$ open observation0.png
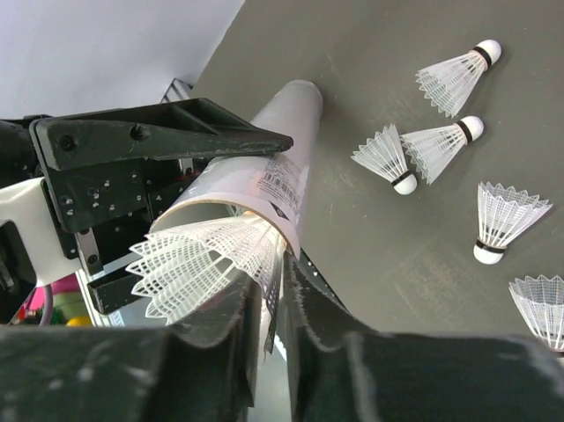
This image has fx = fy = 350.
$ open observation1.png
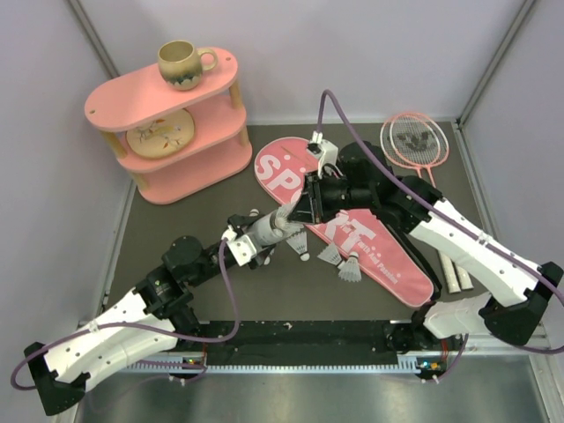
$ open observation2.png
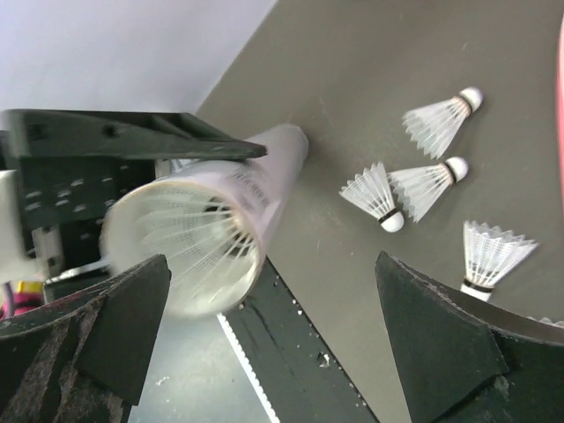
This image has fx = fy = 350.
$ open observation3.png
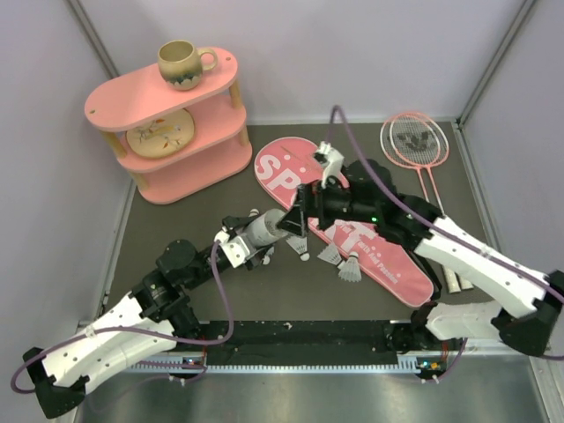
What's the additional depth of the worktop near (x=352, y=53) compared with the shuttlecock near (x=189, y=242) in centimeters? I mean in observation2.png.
34.2
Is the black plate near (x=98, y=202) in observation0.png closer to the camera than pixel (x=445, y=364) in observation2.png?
No.
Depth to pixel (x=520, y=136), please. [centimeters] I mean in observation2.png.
36.0
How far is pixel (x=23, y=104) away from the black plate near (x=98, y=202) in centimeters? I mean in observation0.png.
55.1
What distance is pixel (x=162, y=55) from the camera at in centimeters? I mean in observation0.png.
66.3
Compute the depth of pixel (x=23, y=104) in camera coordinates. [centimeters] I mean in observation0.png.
58.6
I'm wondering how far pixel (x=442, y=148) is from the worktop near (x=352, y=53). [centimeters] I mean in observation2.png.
21.6
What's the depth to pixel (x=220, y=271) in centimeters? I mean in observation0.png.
15.3
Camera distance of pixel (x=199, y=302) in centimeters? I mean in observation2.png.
15.2
